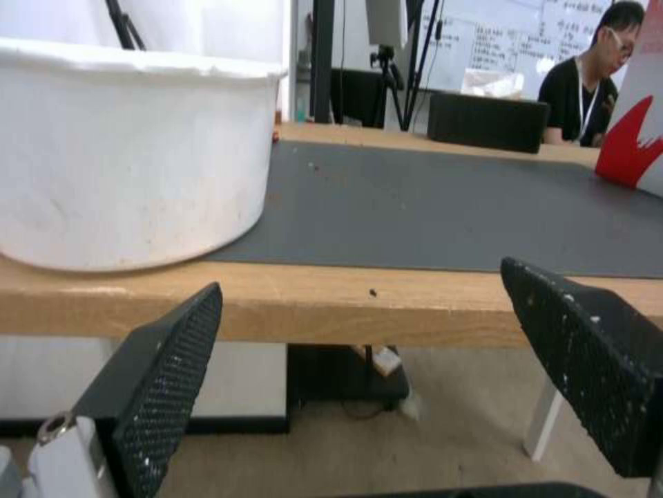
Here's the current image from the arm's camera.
Input: Is the spot at pixel (x=1, y=415) less than 2000 millimeters from the camera?
Output: yes
Input: depth of the spot at pixel (x=440, y=161)
Roughly is fine. Reply in plain English.
Output: Approximately 543 millimeters.
Input: What's the distance to the spot at pixel (x=436, y=477) from the camera position? Roughly is fine. Reply in plain English.
Output: It's 1019 millimeters away.
Input: Which is the closer of the two, the spot at pixel (x=14, y=90) or the spot at pixel (x=35, y=308)? Reply in plain English.
Output: The spot at pixel (x=14, y=90) is closer to the camera.
Input: What distance separates the spot at pixel (x=376, y=21) from the camera? Roughly is fine. Reply in plain English.
Output: It's about 1434 millimeters away.
Input: Distance from camera to the spot at pixel (x=543, y=60): does it exceed 6000 millimeters?
Output: no
